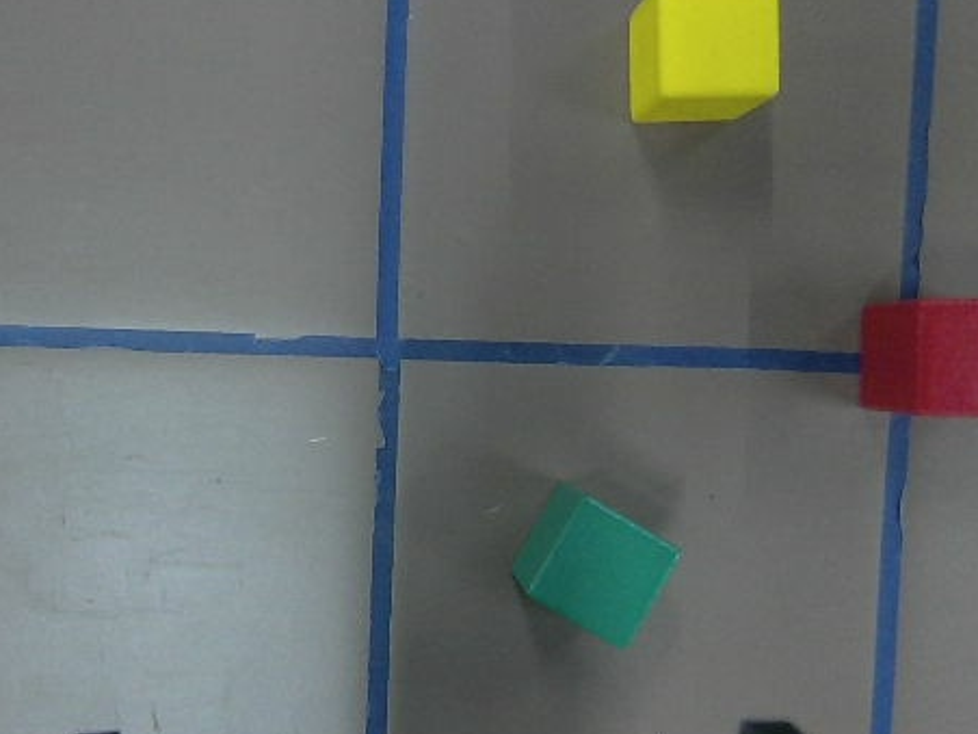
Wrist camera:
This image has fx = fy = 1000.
1. Is the green block near column 591, row 564 more than 8.9 cm wide? Return a boolean.
false
2. Looking at the picture, is the red block near column 937, row 354 down or up from the green block near column 591, row 564? Just say which.
up
3. Say right or left: which way should the yellow block near column 702, row 33 move to be centred horizontally in this photo?
left
4. relative to the yellow block near column 702, row 33, is the red block near column 937, row 354 left or right in the picture?
right
5. Which way must the red block near column 937, row 354 move to reach the green block near column 591, row 564, left or right?
left
